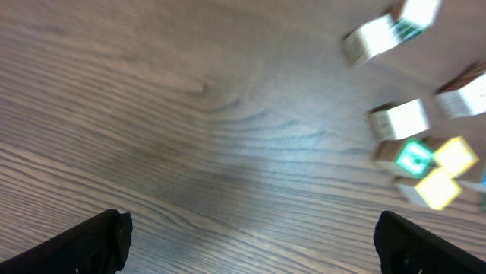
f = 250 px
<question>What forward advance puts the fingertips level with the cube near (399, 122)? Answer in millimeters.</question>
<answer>Roughly 145 mm.</answer>
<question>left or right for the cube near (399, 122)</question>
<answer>Right.</answer>
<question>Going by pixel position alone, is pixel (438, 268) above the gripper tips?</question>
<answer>No.</answer>
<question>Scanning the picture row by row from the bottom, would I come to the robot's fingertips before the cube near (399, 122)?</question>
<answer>Yes.</answer>
